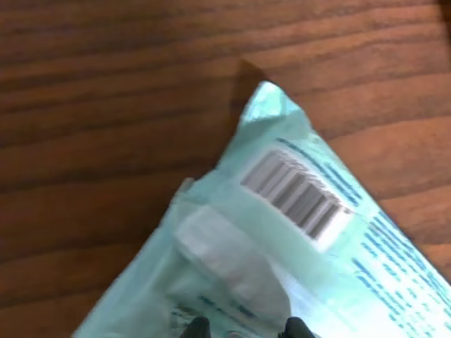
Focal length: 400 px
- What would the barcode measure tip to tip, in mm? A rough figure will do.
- 24 mm
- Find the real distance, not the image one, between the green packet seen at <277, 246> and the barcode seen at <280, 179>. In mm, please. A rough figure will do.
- 17 mm
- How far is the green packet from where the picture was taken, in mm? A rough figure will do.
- 96 mm
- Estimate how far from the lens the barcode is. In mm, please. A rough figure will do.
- 101 mm
